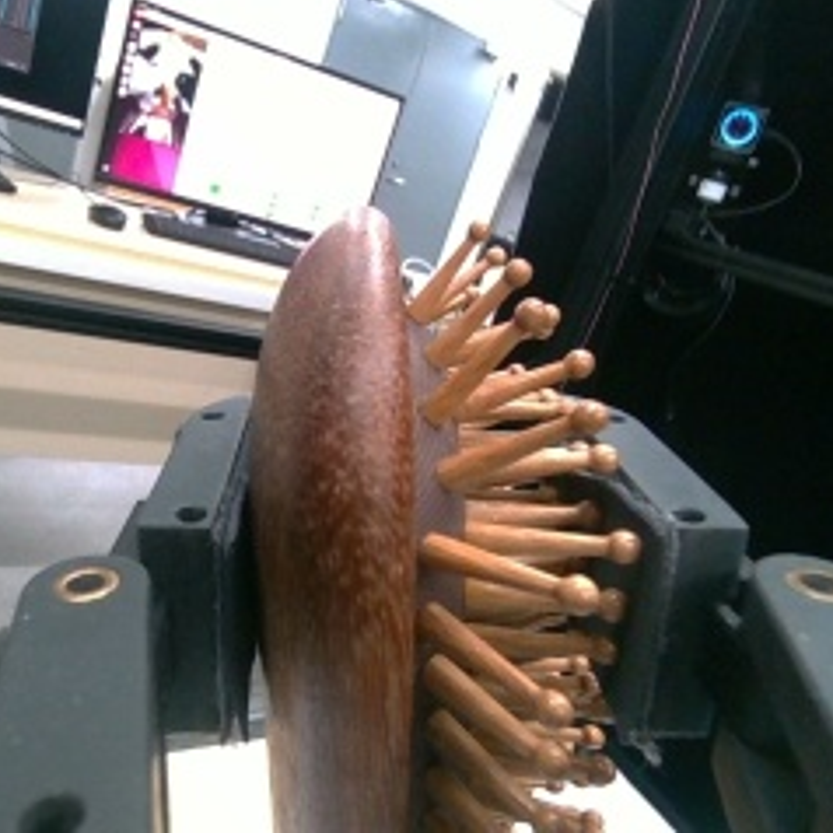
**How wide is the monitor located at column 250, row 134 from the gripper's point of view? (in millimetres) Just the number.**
356

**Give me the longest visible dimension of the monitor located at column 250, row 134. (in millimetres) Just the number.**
593

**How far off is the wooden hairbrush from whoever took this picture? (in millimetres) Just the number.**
86

